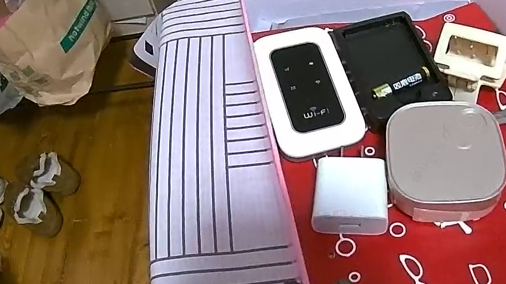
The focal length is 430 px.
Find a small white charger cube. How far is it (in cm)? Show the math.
Pixel: (351, 204)
Opposite edges: (349, 234), (352, 157)
Size in the image = √((352 - 349)² + (234 - 157)²) = 77 px
Actual size ≈ 4.6 cm
Distance from the camera = focal length × actual size / size in the image = 430 × 4.6 / 77 = 25.7 cm
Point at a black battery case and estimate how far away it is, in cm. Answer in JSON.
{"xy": [387, 67], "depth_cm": 29.4}
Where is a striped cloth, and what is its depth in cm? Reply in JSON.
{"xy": [207, 158], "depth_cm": 29.1}
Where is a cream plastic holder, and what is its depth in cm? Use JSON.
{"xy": [473, 52], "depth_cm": 28.3}
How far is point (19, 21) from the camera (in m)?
0.741
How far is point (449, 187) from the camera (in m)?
0.235
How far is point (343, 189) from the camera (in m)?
0.247
